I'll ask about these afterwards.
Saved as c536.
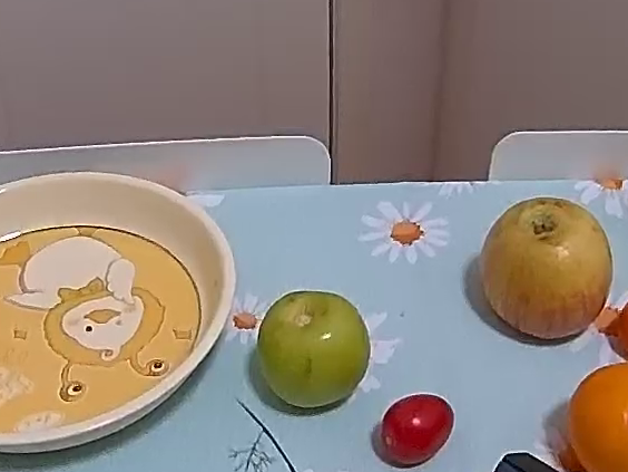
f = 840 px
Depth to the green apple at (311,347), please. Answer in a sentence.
That's 369 mm.

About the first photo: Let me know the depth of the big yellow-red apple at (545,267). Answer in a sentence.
It's about 389 mm away.

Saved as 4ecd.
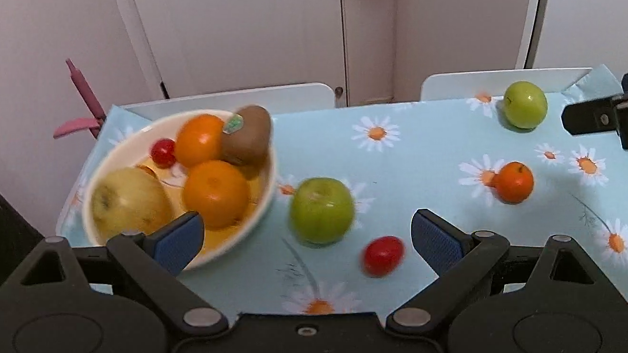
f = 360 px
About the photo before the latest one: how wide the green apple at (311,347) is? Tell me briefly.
Around 54 mm across.

